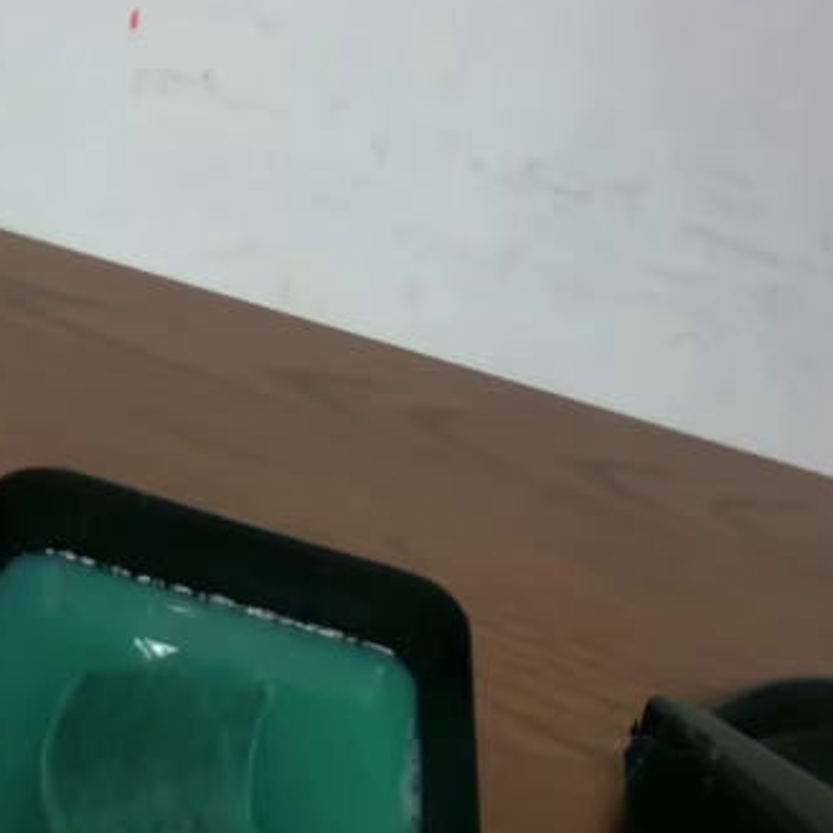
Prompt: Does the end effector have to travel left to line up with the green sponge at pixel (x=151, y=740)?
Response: yep

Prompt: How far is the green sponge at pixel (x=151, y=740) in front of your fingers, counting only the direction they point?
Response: ~11.9 cm

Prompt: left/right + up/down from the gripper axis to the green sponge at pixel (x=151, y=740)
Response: left by 4.4 cm / down by 12.4 cm

